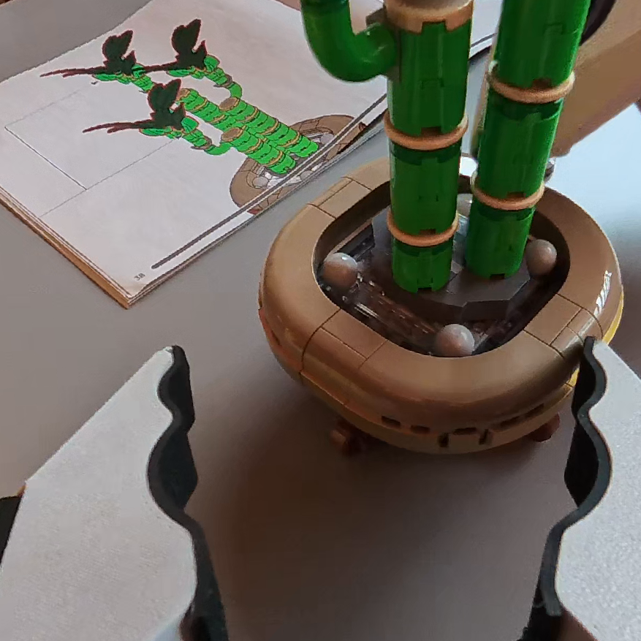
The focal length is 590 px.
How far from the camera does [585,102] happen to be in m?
0.148

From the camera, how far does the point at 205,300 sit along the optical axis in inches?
9.28

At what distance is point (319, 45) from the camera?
0.338 ft

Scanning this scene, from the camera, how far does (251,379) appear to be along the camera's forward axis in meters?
0.210

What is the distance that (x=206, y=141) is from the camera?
0.299 metres

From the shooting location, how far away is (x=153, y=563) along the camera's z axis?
0.076 metres

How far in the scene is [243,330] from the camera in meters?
0.225

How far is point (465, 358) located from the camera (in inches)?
5.54

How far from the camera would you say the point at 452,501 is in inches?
6.75
